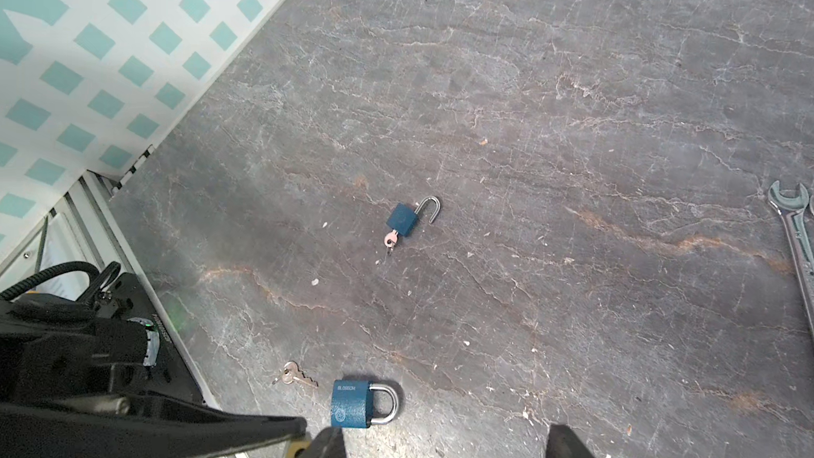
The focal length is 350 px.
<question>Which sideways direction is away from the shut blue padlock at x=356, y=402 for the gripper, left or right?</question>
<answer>right</answer>
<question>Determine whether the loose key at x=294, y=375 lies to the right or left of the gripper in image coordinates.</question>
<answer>left</answer>
